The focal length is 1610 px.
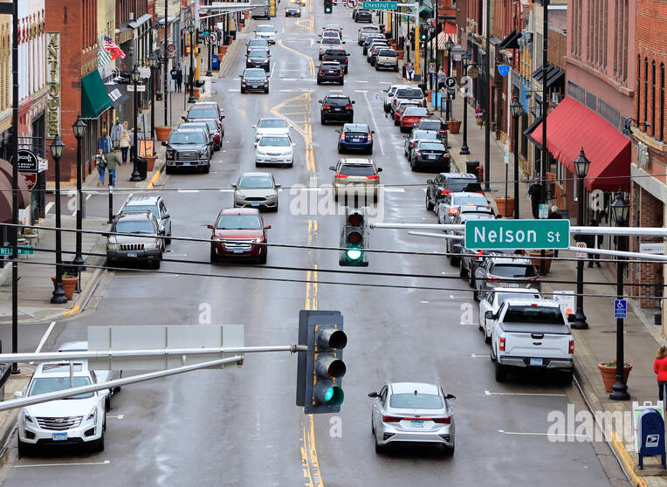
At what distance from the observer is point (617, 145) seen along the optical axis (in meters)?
48.0

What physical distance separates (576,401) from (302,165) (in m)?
35.3

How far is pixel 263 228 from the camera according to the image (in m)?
48.2

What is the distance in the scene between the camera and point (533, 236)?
21619 millimetres

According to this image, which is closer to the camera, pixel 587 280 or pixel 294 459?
pixel 294 459

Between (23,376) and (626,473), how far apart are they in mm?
13876

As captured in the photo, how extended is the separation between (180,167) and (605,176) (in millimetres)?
24005

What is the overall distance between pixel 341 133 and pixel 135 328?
50.8m

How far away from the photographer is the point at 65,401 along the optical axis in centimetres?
3012

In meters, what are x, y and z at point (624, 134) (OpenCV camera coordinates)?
(8.76, -3.27, 48.48)

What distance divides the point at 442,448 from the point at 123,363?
1043 cm

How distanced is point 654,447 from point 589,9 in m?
29.9

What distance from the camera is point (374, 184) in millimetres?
58183

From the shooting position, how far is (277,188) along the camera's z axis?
179 feet

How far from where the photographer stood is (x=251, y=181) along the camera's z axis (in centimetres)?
5638

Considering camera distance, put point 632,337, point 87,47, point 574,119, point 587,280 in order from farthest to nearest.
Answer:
point 87,47, point 574,119, point 587,280, point 632,337

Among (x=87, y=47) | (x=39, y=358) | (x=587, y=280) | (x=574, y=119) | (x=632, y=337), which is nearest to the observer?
(x=39, y=358)

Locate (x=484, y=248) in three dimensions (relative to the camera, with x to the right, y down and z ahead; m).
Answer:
(2.02, 0.06, 21.53)

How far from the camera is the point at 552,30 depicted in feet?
218

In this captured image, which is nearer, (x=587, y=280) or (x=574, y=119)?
(x=587, y=280)

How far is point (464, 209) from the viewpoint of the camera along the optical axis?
4862 cm

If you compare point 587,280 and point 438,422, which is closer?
point 438,422

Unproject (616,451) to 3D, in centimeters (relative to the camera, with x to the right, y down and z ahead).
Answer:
(534, 392, 3035)
